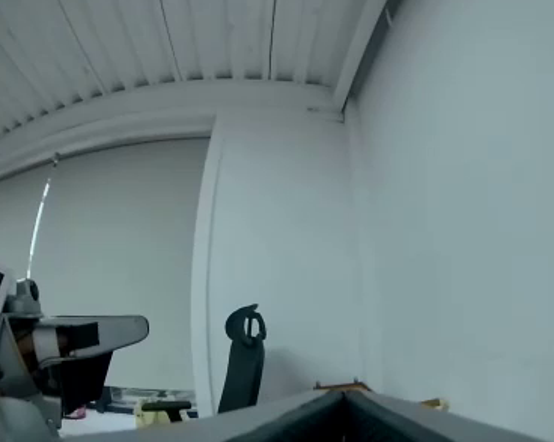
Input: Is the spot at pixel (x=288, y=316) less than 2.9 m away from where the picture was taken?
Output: yes
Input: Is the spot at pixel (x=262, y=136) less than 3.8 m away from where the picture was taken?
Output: yes
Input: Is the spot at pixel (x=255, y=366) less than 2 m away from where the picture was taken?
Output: yes
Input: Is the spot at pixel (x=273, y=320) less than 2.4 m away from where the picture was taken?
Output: yes
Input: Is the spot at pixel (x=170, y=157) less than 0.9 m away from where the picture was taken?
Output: no
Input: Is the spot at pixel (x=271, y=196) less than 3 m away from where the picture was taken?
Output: yes
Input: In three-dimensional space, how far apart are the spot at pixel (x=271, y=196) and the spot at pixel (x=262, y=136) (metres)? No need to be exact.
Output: Around 0.6 m.
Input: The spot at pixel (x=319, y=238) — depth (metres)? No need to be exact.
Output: Maybe 1.6 m.
